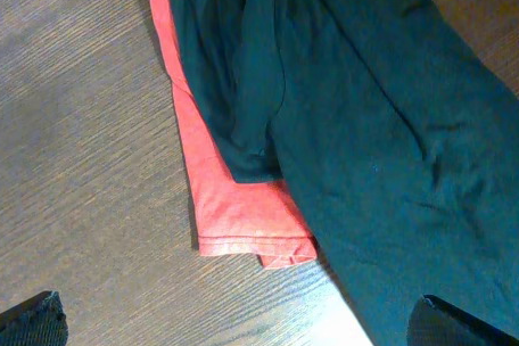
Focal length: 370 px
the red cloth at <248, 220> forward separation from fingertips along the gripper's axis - 7 inches
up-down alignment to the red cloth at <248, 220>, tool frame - 3 inches down
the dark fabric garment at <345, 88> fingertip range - 9 inches
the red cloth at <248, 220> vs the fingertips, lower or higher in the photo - higher
